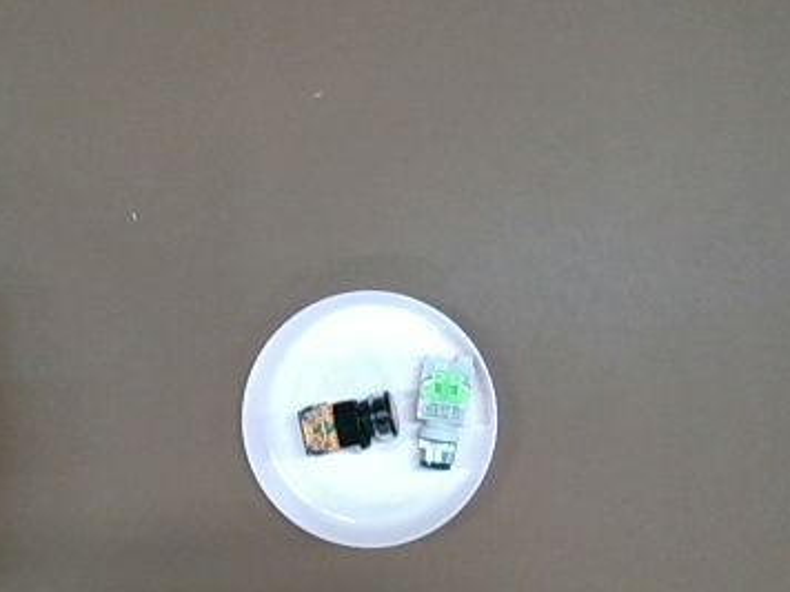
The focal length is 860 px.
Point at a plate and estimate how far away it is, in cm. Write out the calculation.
Pixel: (365, 504)
Opposite edges: (370, 291), (370, 548)
Size in the image = 548 − 291 = 257 px
True size ≈ 18.6 cm
Distance = focal length × true size / size in the image = 860 × 18.6 / 257 = 62.2 cm
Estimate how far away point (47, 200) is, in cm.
65.6
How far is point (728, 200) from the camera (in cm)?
63.9
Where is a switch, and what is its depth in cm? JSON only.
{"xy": [349, 424], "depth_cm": 60.7}
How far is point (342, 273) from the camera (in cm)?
64.4
